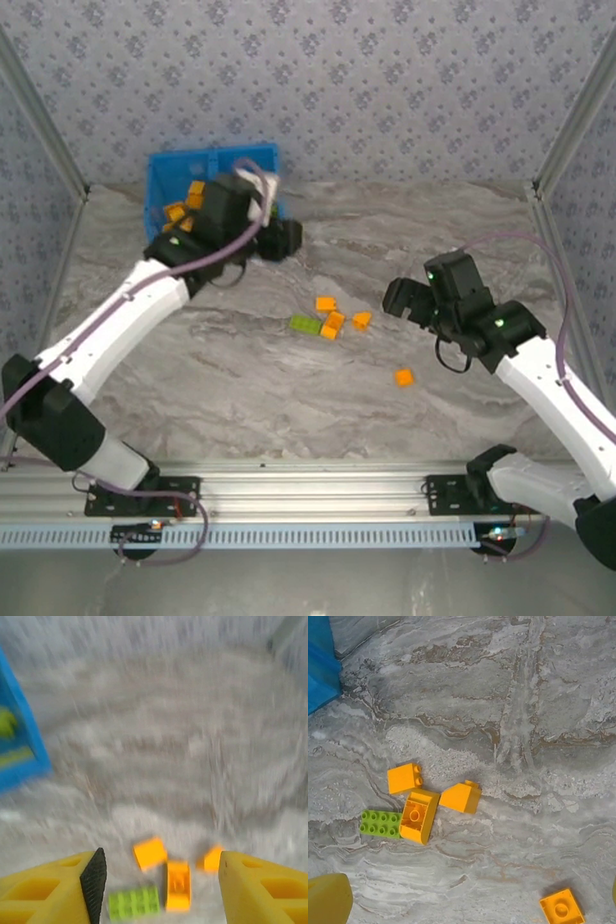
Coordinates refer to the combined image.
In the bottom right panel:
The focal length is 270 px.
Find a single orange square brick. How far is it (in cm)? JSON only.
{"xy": [561, 910], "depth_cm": 25.1}
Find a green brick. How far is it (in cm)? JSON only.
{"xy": [382, 824], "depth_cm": 34.0}
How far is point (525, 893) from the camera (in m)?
0.27
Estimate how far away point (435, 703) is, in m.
0.35
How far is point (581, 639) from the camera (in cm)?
29.5
